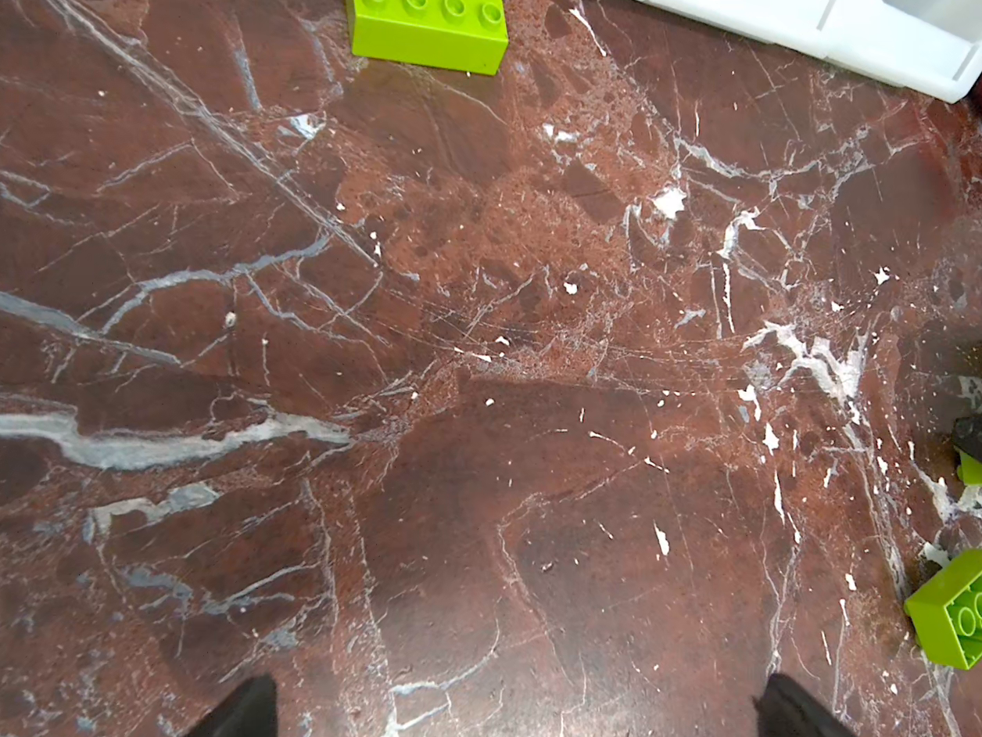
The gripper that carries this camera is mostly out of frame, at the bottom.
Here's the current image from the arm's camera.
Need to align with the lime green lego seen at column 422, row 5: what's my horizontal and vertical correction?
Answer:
Left 34 mm, then up 128 mm
